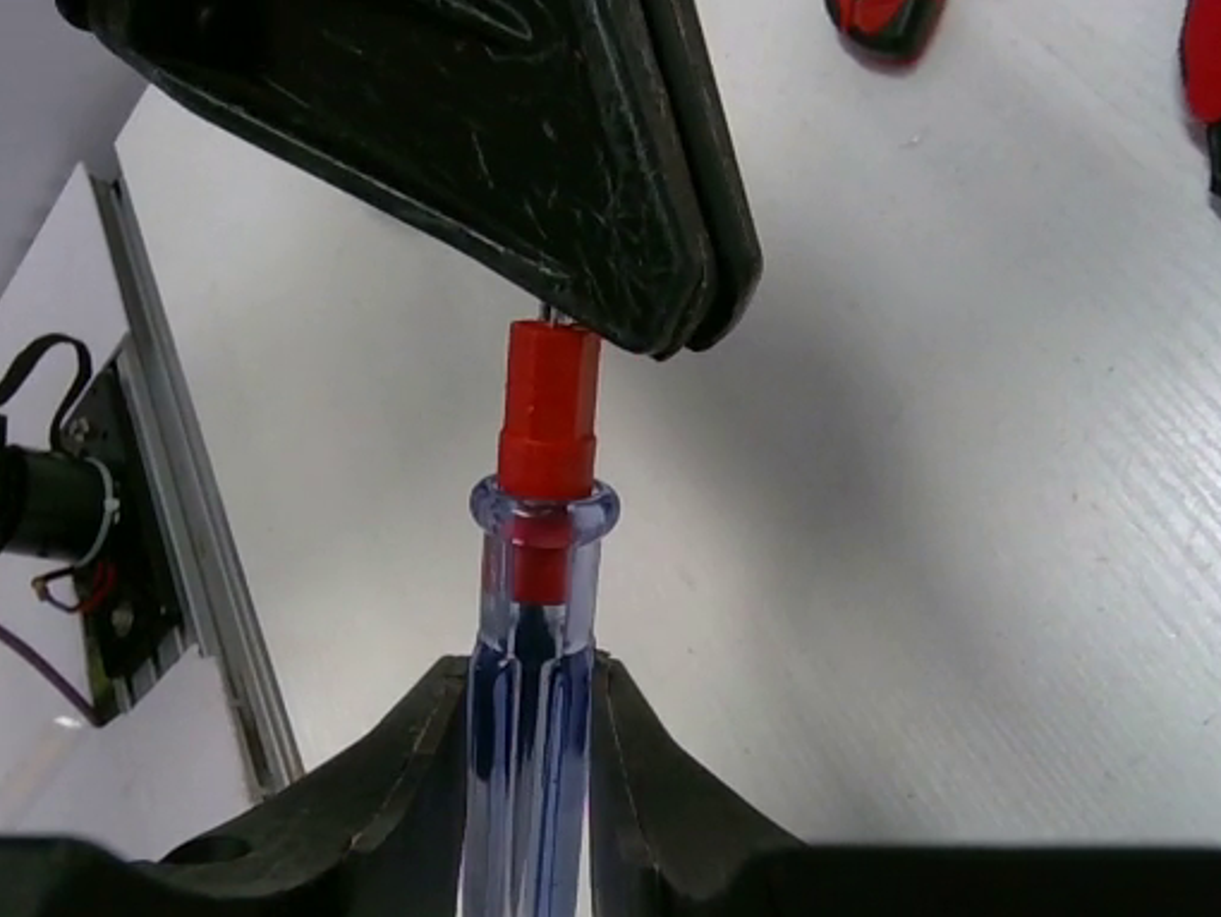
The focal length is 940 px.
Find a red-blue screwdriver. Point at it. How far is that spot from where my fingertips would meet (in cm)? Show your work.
Where the fingertips would meet: pixel (532, 681), depth: about 14.9 cm
Red-blue screwdriver: pixel (530, 707), depth: about 13.3 cm
Ahead = object depth - fingertip depth = 13.3 - 14.9 = -1.6 cm
Right of the fingertips: about 0.0 cm
Down from the fingertips: about 0.2 cm
Distance = sqrt(ahead^2 + right^2 + down^2) = sqrt((-1.6)^2 + 0.0^2 + 0.2^2) = 1.6 cm
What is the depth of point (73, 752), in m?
0.562
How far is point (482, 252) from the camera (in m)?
0.114
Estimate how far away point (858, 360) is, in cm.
28.9
